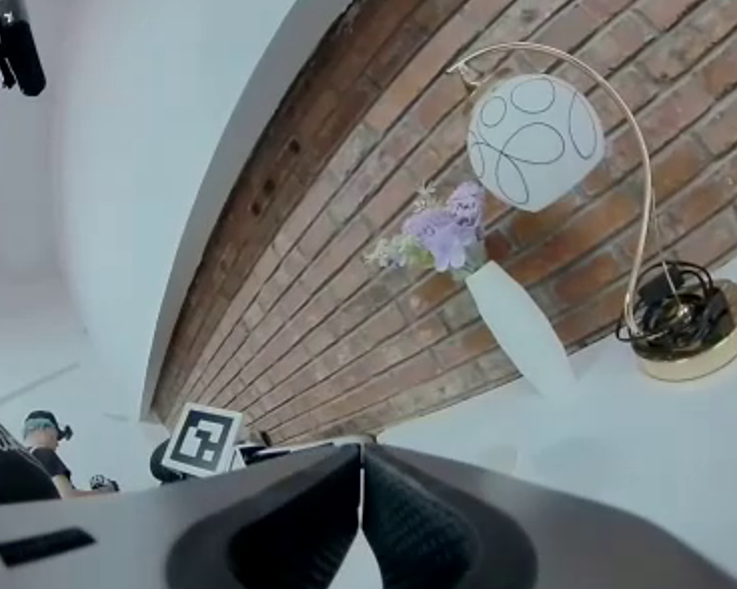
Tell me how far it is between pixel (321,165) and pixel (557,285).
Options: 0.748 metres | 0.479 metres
0.479 metres

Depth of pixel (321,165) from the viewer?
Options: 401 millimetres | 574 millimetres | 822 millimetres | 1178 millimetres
574 millimetres

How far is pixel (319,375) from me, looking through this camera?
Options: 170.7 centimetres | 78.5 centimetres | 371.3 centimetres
78.5 centimetres

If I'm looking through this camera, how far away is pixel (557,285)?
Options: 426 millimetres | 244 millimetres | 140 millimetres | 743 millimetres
426 millimetres

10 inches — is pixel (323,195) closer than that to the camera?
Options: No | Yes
No

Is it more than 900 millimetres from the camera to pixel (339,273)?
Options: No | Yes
No

